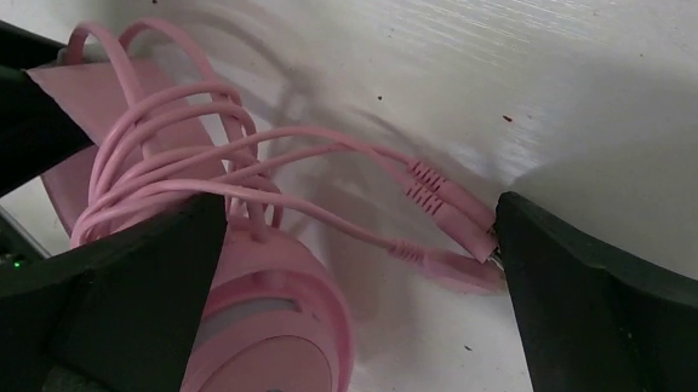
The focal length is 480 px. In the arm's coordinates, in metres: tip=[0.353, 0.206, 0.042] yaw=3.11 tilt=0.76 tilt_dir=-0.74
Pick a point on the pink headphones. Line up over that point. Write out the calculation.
Pink headphones: pixel (272, 361)
Where the gripper would land: (394, 178)
Error right in the picture: about -0.010 m
Error up in the picture: about -0.044 m
Picture right, in the arm's axes = (cos(yaw), sin(yaw)) = (cos(3.11), sin(3.11)) = (-1.000, 0.032)
Picture up, in the arm's axes = (-sin(yaw), cos(yaw)) = (-0.032, -1.000)
Move = error right * picture right + error up * picture up = -0.010 * (-1.000, 0.032) + (-0.044) * (-0.032, -1.000) = (0.011, 0.044) m
Target = tip + move = (0.353, 0.206) + (0.011, 0.044) = (0.364, 0.250) m
Length of the move = sqrt(0.011^2 + 0.044^2) = 0.045 m
Lined up to begin with (within 0.02 m)? 0.045 >= 0.02, so no
